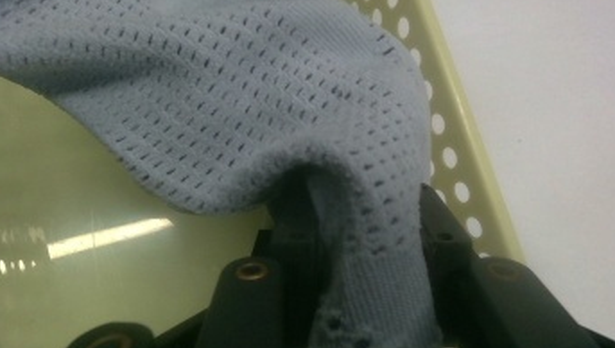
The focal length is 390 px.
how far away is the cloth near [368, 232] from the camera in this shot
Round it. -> 3 in.
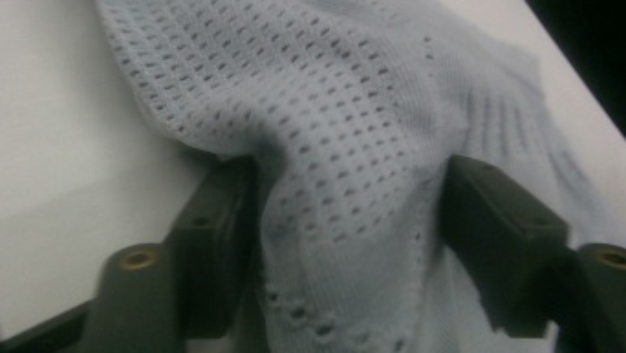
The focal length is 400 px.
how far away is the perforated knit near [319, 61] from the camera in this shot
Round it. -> 4 in.
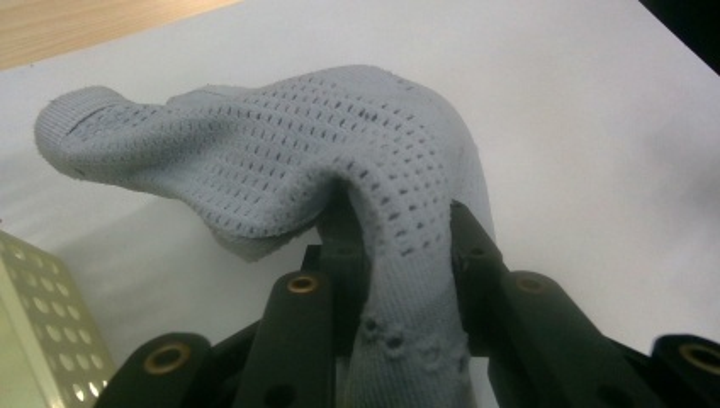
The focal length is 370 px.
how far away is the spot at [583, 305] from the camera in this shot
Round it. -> 11 in.
